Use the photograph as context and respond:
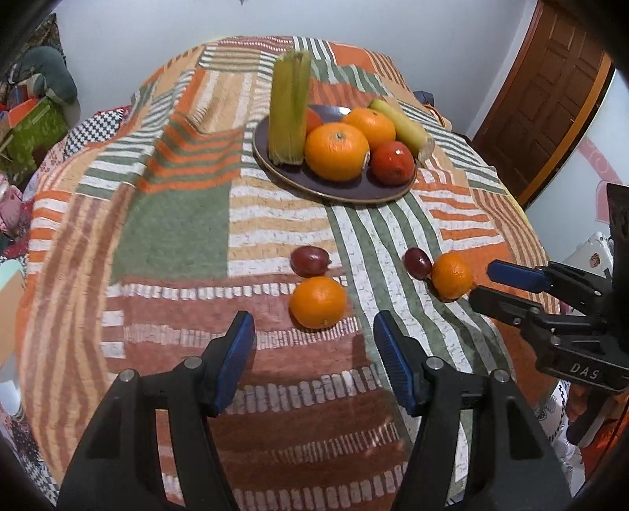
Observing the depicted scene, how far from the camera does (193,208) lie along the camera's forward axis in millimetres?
192

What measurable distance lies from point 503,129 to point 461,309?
2182 mm

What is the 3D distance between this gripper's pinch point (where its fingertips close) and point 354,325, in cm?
3.8

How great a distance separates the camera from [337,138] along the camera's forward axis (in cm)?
20.5

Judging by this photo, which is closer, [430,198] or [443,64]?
[430,198]

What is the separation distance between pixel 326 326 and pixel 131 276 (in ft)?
0.49

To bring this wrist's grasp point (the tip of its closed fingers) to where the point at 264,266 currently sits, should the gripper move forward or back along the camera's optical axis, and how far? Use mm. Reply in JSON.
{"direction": "forward", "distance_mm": 41}

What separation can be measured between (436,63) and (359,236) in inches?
70.08

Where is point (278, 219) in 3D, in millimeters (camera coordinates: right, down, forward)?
(-30, -28, 195)

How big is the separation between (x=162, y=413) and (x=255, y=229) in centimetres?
15.1

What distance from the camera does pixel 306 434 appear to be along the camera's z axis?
0.336 ft

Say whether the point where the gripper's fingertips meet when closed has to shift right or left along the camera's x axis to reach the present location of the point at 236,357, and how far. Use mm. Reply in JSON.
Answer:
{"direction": "left", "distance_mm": 31}

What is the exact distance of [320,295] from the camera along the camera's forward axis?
0.14 meters

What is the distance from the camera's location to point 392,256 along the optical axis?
19.4 centimetres

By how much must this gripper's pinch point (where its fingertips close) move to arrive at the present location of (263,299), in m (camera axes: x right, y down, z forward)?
(-0.034, -0.004, 0.028)

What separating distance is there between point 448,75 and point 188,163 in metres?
1.92

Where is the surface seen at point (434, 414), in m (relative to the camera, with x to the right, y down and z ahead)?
(0.034, 0.046, 0.051)

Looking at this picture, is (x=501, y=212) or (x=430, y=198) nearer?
(x=430, y=198)

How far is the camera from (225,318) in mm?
145

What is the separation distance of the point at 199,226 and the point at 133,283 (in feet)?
0.24

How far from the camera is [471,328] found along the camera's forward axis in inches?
5.87

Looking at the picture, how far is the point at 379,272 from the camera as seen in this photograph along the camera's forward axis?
0.18 m

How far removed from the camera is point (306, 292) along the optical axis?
0.14m

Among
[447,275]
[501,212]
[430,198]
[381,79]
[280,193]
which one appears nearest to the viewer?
[447,275]

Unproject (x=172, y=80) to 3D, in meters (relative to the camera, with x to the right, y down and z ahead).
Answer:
(-0.280, -0.340, 0.320)

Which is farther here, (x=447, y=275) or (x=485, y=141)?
(x=485, y=141)

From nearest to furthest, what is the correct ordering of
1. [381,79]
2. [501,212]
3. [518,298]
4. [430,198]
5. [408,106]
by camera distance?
[518,298]
[430,198]
[501,212]
[408,106]
[381,79]
